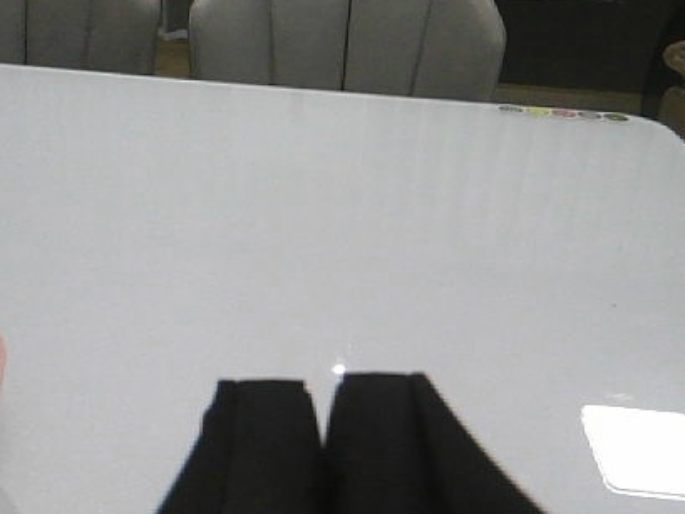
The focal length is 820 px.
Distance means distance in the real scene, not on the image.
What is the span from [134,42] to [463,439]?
48.64 inches

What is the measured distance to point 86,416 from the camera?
38.9 centimetres

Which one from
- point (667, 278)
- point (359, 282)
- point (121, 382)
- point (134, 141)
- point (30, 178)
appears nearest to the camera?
point (121, 382)

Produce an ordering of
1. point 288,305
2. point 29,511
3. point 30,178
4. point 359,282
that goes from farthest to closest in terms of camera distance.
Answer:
point 30,178
point 359,282
point 288,305
point 29,511

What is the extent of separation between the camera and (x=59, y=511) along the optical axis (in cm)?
33.7

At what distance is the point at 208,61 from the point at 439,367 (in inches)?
34.34

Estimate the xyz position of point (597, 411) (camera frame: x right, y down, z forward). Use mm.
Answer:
(130, 78, 435)

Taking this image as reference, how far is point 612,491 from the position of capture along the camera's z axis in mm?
383

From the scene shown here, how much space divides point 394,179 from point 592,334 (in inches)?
9.46

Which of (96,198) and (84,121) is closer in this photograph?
(96,198)

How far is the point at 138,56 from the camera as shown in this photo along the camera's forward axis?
1.242 meters

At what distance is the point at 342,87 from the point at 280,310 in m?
0.886

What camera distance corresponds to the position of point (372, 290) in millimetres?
522

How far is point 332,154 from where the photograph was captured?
729mm

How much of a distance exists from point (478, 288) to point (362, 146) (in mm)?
257

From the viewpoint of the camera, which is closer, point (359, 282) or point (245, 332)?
point (245, 332)

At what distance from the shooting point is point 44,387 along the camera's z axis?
15.97 inches

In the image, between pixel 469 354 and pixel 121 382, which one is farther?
pixel 469 354

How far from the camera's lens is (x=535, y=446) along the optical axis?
1.327ft

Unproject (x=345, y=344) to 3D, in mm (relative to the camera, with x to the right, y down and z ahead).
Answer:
(2, 49, 466)

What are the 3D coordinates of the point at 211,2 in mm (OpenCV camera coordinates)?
(-193, -376, 1196)

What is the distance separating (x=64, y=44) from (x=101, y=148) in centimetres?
72.0

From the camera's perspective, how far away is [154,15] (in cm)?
122.0
